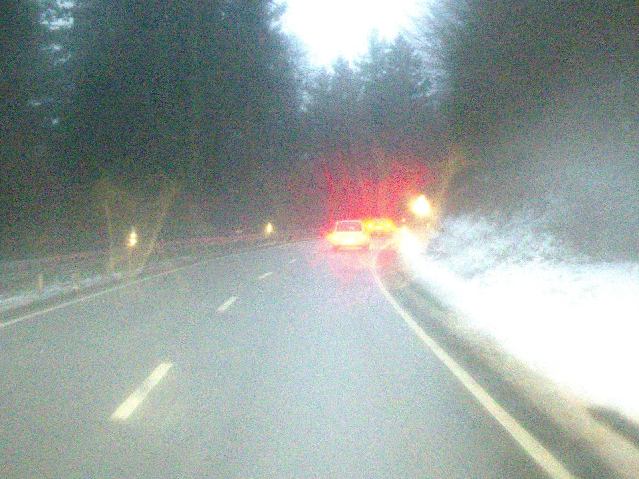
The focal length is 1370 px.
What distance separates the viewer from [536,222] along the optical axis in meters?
37.8

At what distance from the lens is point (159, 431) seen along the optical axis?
9.87 metres

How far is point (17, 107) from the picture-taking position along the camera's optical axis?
39.7 meters

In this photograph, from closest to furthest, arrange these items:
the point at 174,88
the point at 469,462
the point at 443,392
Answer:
the point at 469,462, the point at 443,392, the point at 174,88

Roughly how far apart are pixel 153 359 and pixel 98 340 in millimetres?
2153

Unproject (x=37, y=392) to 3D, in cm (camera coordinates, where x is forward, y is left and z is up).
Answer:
(1196, 247, -133)

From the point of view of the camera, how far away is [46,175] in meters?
43.1

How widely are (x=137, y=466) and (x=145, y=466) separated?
0.05m

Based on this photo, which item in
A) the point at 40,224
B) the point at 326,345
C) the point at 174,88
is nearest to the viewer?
the point at 326,345

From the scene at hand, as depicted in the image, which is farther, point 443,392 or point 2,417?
point 443,392

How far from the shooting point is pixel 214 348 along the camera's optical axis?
16.4 metres

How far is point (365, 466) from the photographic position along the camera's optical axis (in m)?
8.61

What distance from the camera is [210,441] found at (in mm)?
9352

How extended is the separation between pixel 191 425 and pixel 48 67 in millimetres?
30582

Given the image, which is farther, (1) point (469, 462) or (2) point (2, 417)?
(2) point (2, 417)

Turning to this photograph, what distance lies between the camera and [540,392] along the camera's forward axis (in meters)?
12.3

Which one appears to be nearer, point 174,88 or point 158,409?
point 158,409

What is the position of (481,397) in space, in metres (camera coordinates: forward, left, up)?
(11.98, -1.41, -1.37)

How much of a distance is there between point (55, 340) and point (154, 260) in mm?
21358

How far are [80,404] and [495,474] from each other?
4289 millimetres

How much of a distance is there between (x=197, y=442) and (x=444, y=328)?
10.7 meters

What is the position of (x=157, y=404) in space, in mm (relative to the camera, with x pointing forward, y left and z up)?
(11371, 1343, -1365)

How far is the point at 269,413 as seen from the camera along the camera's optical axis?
10.9m
